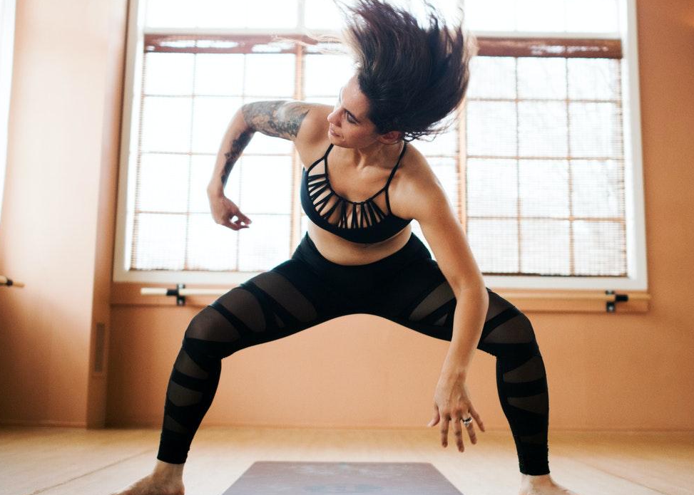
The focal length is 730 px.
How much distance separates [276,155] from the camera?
4554mm

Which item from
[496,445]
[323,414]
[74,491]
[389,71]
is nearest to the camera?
[389,71]

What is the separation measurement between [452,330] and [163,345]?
9.34 feet

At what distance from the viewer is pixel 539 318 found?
4.28m

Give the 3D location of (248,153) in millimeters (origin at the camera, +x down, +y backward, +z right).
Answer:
(-590, -4558, -617)

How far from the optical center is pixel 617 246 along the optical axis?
176 inches

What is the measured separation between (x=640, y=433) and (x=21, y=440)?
3287 millimetres

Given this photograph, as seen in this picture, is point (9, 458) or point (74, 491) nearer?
point (74, 491)

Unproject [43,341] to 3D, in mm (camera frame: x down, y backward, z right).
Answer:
(520, -4026, -1675)

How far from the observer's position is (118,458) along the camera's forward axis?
2.80 metres

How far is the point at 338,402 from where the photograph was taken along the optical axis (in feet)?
13.9

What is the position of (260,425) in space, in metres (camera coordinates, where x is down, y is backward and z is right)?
(1.03, -4.21, -0.50)

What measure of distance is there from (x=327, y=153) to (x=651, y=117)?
3295 millimetres

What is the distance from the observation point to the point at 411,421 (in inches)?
165

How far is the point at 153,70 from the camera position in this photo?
15.2 ft

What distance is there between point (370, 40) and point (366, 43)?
1 cm

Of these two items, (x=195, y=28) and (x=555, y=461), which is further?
(x=195, y=28)

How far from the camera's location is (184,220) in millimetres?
4467

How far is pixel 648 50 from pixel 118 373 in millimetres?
3805

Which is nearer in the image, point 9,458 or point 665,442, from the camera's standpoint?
point 9,458

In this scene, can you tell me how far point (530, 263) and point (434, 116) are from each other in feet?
9.65

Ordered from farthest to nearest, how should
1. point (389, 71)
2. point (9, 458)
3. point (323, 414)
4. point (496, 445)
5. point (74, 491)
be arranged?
point (323, 414) → point (496, 445) → point (9, 458) → point (74, 491) → point (389, 71)

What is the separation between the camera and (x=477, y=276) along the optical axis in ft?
5.54
